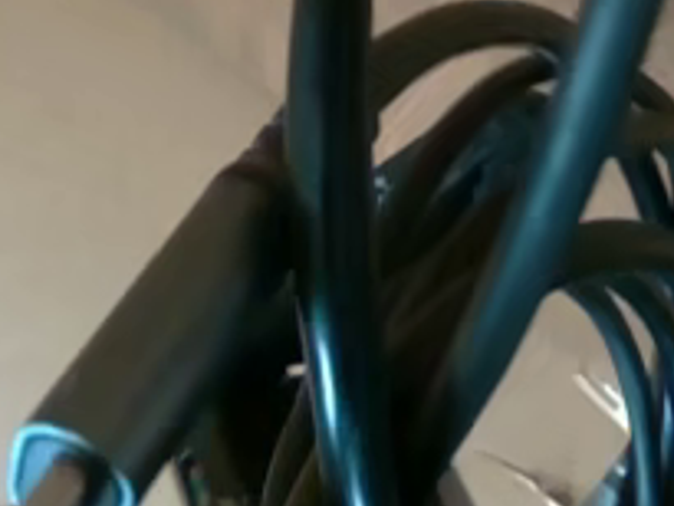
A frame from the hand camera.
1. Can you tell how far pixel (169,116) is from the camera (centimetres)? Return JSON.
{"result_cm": 96.7}
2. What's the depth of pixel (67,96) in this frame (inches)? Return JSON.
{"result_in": 37.6}
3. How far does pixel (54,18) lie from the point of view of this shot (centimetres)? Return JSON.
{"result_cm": 96.2}
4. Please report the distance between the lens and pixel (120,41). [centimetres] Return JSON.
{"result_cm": 96.9}
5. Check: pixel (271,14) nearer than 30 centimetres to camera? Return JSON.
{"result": false}
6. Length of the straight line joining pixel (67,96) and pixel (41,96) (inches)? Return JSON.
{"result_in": 0.9}
